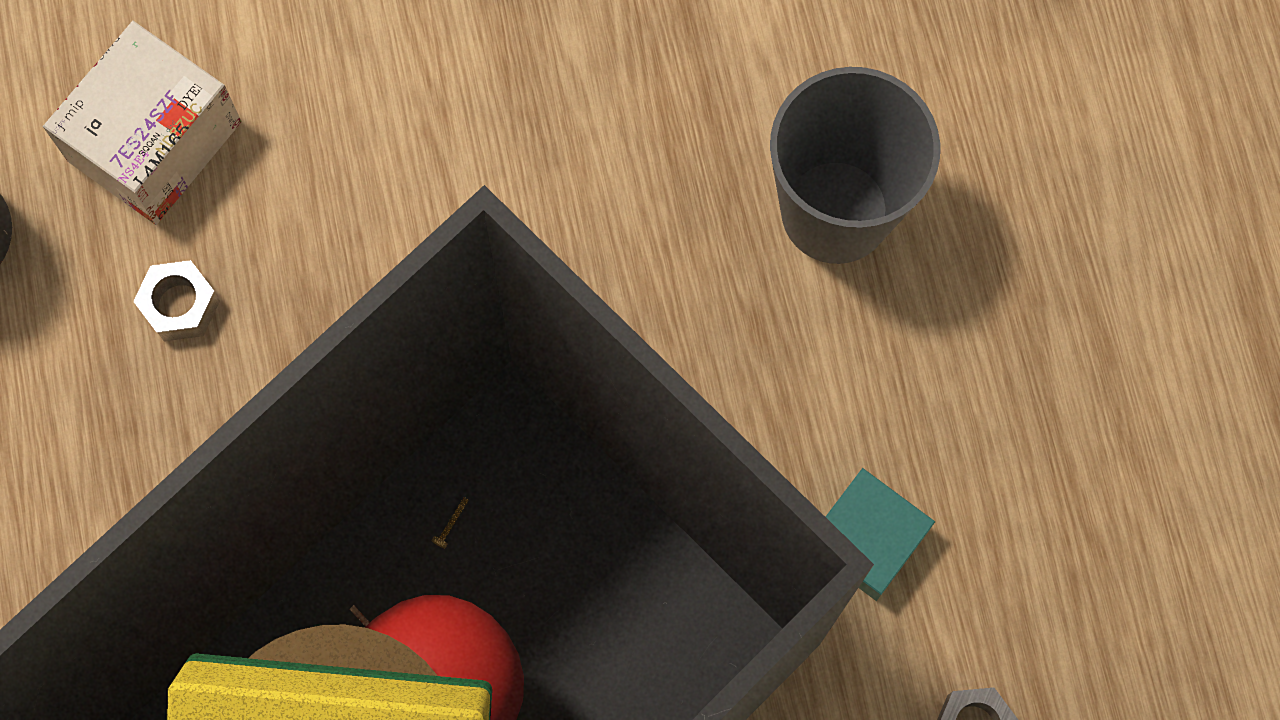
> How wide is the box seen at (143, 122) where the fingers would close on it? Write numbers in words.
seven centimetres
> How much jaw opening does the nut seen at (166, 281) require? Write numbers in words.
three centimetres
